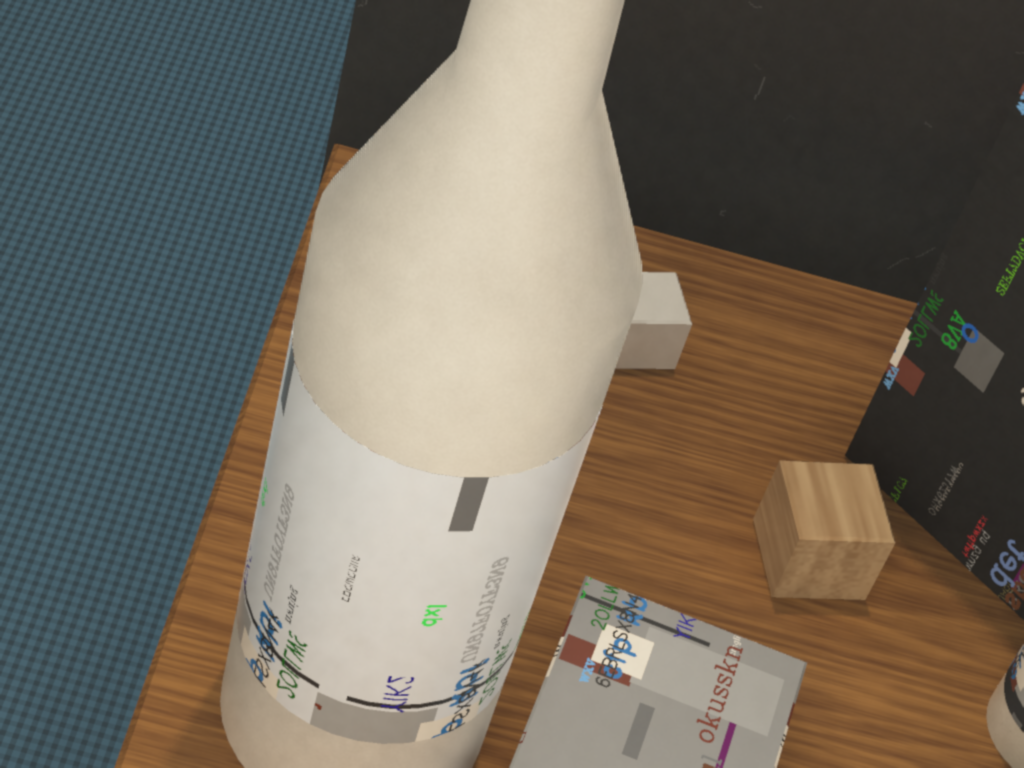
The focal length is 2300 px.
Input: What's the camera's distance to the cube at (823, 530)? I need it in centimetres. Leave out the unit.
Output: 69.6
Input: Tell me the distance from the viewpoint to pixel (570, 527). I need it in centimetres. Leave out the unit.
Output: 71.7
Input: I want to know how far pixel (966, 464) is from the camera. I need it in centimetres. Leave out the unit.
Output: 72.1
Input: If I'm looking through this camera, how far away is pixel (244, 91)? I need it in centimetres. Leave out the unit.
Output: 188.7
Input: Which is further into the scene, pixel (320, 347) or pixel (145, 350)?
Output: pixel (145, 350)
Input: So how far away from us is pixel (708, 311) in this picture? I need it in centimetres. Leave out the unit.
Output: 79.6
